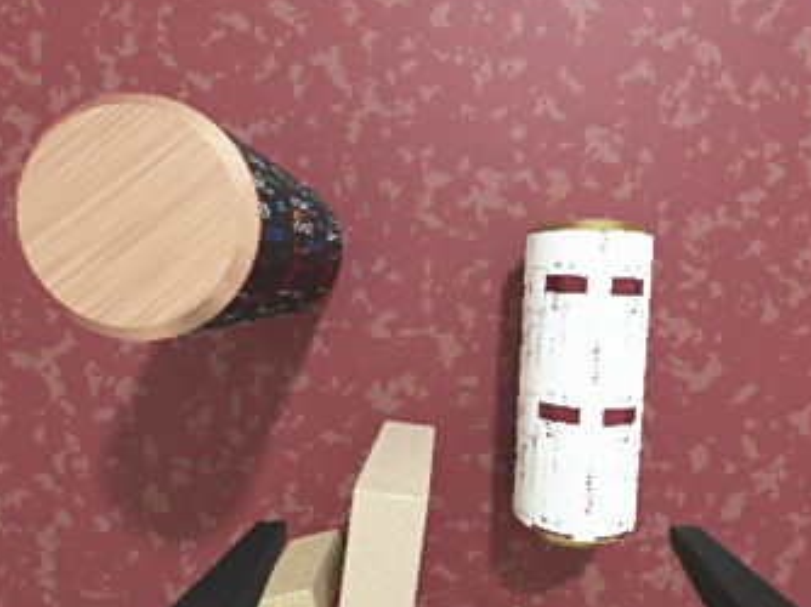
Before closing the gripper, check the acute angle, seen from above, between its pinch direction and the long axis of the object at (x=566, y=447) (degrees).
about 89°
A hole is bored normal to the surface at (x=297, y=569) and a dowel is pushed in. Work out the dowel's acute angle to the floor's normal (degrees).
about 90°
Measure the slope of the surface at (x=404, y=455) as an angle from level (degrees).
about 90°
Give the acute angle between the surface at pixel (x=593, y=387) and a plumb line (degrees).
about 88°
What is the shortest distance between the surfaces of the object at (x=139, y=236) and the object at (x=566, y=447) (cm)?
about 8.5 cm
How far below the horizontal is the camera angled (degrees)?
about 85°
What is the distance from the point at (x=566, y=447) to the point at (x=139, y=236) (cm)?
about 16.6 cm
